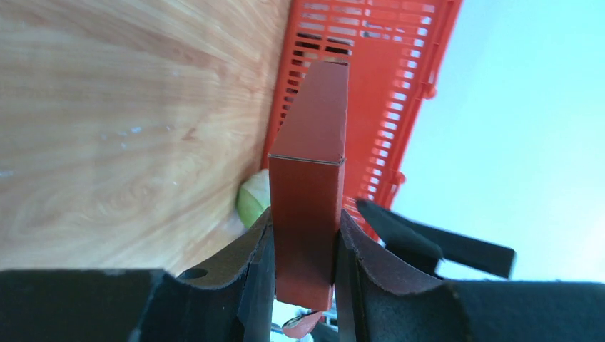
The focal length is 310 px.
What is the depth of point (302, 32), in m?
0.487
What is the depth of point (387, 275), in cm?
7.0
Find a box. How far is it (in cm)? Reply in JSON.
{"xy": [307, 149], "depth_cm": 10.6}
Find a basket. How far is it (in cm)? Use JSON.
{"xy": [383, 35], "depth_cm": 45.7}
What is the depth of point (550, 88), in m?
0.728
